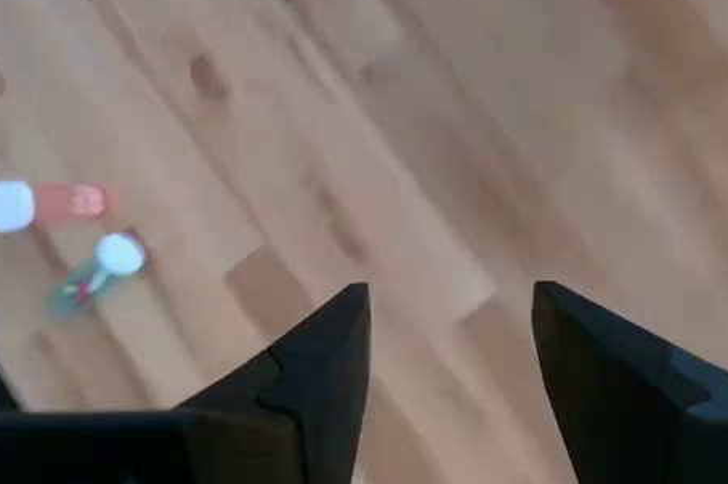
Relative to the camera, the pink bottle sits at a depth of 27.3cm.
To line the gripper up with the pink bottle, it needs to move 21.8cm left.
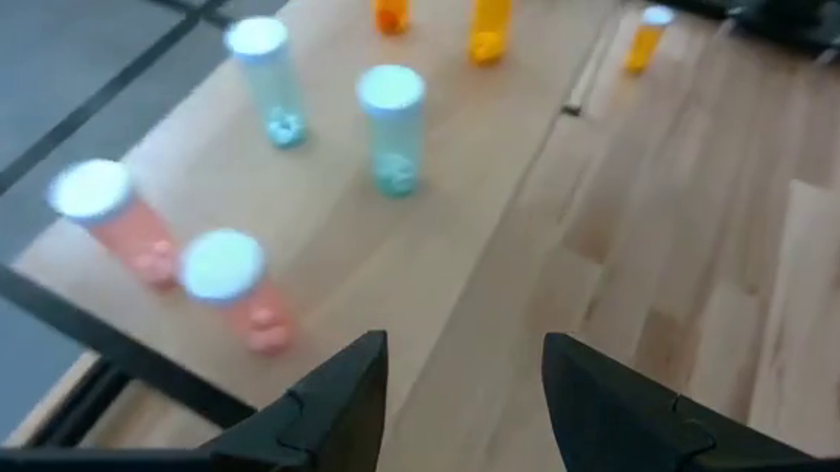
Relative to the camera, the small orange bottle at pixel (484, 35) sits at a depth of 28.5cm.
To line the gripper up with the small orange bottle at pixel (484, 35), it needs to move 2.1cm right.
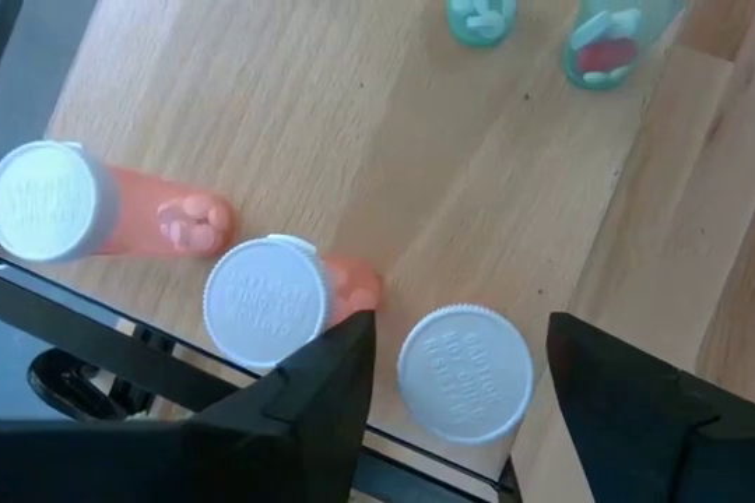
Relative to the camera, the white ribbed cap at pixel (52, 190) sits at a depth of 9.6cm.
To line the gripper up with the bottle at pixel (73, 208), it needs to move 8.6cm left.
